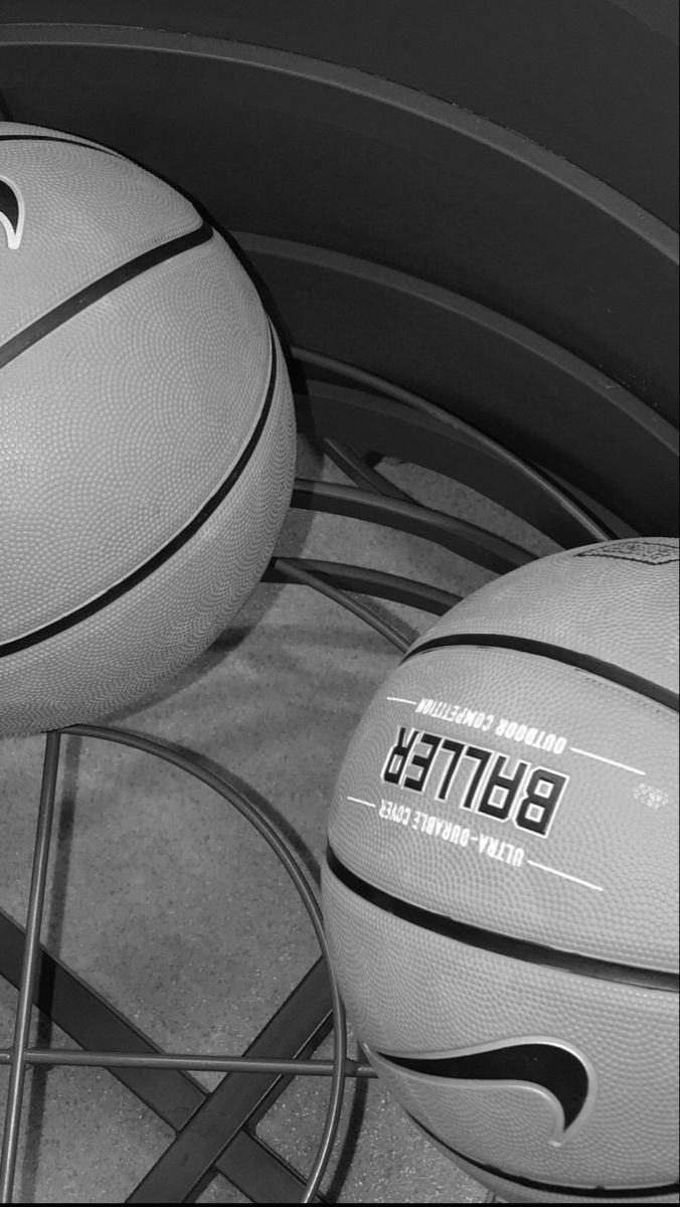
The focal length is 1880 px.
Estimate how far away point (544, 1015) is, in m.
0.661
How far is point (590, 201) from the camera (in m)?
0.801
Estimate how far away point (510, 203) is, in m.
0.836
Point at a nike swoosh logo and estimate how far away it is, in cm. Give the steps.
Location: (516, 1069)
Opposite edges: (376, 1052), (593, 1088)
Span in pixels = √((593 - 376)² + (1088 - 1052)²) = 220 px
Real span ≈ 7.8 cm
Depth = focal length · real span / span in pixels = 1880 · 7.8 / 220 = 66.7 cm
